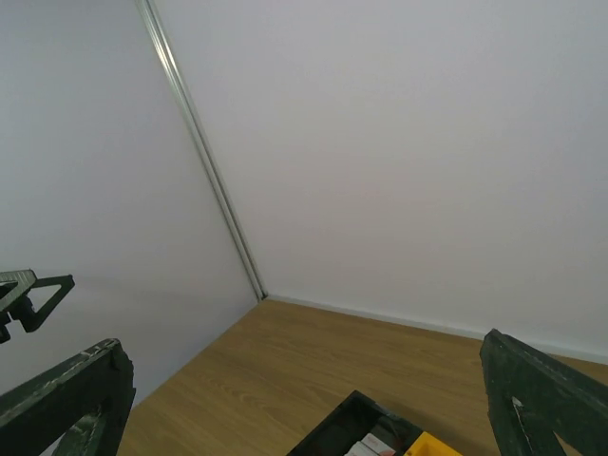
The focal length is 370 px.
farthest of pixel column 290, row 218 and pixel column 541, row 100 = Pixel column 290, row 218.
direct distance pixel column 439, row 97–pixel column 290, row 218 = 44.7 cm.
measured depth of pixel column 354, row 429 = 54.7 cm.
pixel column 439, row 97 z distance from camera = 54.7 cm.
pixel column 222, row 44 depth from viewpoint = 76.7 cm.
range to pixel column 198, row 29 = 79.4 cm.
